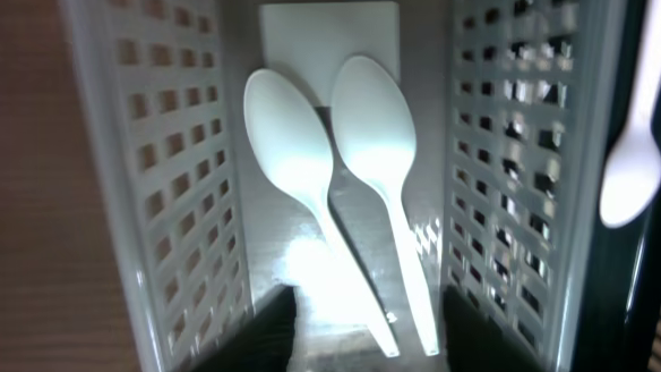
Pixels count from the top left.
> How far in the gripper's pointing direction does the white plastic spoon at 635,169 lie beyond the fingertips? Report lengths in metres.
~0.105 m
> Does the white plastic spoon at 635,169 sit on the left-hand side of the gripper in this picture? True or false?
false
